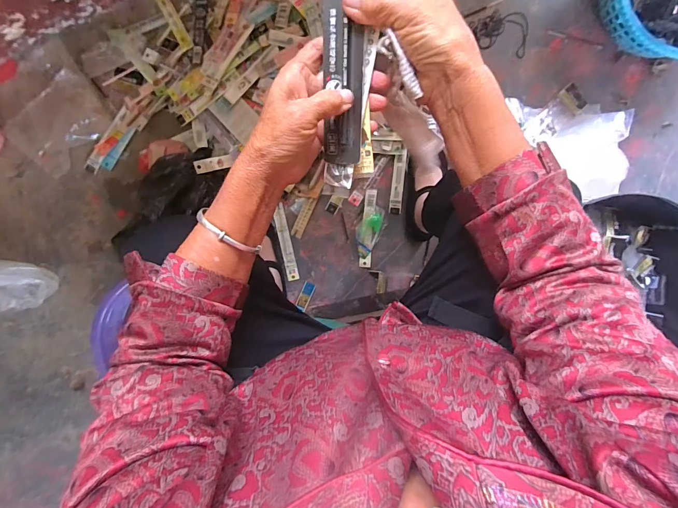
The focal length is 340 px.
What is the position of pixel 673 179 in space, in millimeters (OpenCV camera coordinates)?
(788, -175, 797)

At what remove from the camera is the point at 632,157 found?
31.34 inches

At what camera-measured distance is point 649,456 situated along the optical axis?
14.2 centimetres

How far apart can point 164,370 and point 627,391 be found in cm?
31.0

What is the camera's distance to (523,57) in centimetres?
74.0

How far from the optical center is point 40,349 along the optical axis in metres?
0.756

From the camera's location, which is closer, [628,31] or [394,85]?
[394,85]

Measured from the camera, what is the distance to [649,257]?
73.9 centimetres

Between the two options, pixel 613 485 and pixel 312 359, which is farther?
pixel 312 359

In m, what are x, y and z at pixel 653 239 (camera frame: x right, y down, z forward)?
(0.673, -0.032, 0.723)

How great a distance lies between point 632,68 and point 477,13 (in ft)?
1.268

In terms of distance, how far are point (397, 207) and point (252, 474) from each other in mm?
645

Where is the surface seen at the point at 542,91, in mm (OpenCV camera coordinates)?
(457, -365, 760)

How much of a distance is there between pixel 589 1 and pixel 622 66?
16.1cm

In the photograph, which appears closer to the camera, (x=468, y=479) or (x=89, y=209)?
(x=468, y=479)

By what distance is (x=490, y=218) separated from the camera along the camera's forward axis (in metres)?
0.294

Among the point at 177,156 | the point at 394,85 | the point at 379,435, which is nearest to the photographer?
the point at 379,435

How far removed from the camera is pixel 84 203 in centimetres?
72.6

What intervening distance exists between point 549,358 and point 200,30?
816mm

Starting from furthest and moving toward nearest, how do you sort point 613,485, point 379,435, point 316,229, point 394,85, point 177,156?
point 316,229 > point 177,156 > point 394,85 > point 379,435 > point 613,485

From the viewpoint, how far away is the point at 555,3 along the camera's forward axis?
733mm

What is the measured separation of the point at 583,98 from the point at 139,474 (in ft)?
3.282

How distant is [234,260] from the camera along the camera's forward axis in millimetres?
294
